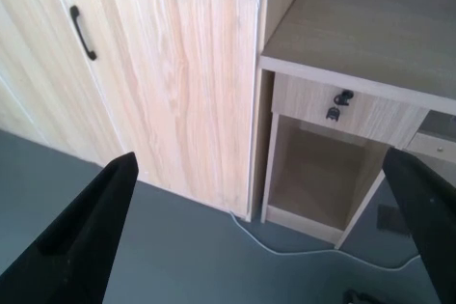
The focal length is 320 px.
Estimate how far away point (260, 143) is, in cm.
84.6
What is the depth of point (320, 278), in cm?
106.5
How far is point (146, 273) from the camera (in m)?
1.074
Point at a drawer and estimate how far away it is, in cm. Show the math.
Position in the image: (382, 120)
Edges: (274, 92), (417, 129)
Apparent size = sqrt((417 - 274)**2 + (129 - 92)**2) = 148 px
Physical size ~ 29.4 cm
Distance from the camera = focal length * physical size / apparent size = 320 * 29.4 / 148 = 63.6 cm
